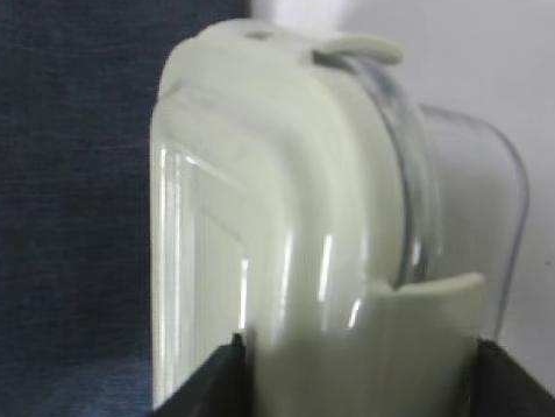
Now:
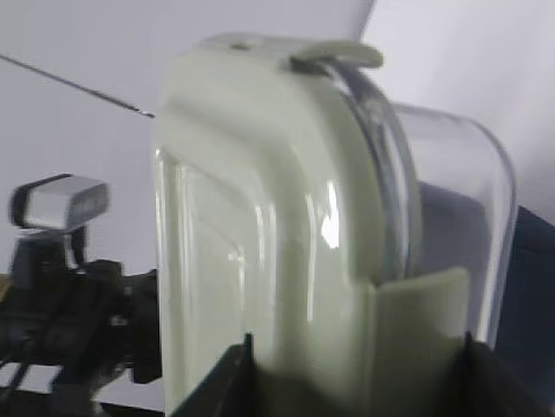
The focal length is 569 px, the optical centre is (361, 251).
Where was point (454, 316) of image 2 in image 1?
moved
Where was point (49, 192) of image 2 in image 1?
out of view
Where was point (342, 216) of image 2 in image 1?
moved
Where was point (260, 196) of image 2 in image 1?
moved
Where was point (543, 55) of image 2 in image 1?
out of view
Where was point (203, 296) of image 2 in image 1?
moved
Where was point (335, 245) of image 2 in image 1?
moved
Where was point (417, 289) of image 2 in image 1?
moved
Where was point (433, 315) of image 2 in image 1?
moved
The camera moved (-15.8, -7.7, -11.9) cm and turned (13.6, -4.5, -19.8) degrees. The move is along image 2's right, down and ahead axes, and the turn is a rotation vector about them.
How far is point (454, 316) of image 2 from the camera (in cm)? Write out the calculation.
Same point in image 1: it moved, so can't triangulate
Depth by eye ≈ 9.9 cm
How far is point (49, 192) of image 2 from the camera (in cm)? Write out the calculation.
Same point in image 1: out of view, so can't triangulate
Depth by eye ≈ 32.8 cm
